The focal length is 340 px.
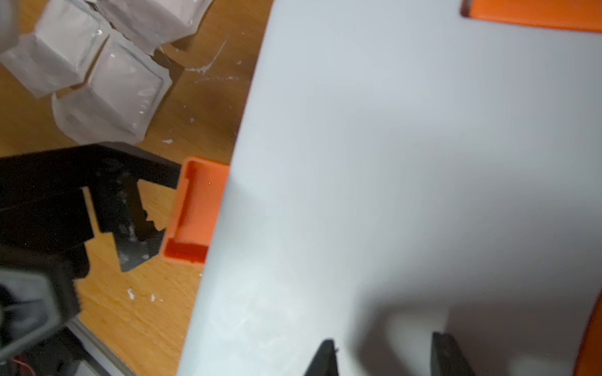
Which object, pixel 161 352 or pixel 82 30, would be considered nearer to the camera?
pixel 161 352

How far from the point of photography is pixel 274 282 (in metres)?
0.118

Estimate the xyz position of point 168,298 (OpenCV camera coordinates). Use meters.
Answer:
(-0.112, 0.090, 0.349)

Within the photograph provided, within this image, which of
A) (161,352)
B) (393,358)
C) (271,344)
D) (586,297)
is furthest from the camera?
(161,352)

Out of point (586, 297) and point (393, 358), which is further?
point (393, 358)

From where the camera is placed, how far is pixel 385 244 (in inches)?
3.95

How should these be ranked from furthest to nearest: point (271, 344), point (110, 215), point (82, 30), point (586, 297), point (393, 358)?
point (82, 30)
point (110, 215)
point (271, 344)
point (393, 358)
point (586, 297)

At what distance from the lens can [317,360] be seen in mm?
89

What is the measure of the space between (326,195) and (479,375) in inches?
2.48

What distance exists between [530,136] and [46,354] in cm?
44.9

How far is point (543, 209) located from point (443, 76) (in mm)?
45

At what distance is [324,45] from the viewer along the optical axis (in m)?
0.113

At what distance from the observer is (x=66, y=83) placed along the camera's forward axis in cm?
40.9

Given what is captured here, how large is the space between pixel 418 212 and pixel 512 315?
1.38 inches

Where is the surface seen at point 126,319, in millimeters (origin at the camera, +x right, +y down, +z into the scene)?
(-153, 111, 370)

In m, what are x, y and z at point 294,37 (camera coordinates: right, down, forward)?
(-0.002, -0.048, 0.118)

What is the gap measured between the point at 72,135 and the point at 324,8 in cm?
33.3

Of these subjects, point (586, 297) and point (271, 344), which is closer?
point (586, 297)

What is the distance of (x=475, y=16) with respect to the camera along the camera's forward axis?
9.0 cm

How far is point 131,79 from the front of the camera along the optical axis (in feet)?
1.224

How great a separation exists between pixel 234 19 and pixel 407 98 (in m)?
0.275

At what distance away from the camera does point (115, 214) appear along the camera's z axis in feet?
0.659

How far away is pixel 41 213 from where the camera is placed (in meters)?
0.182
